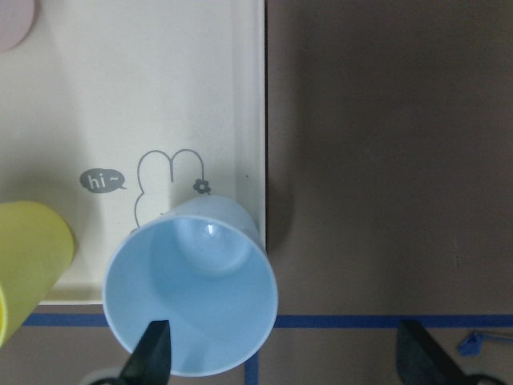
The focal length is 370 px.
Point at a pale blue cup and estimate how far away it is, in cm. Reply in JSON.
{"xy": [193, 269], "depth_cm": 24.2}
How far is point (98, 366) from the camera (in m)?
0.271
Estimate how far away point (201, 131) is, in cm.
23.0
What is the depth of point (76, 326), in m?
0.263
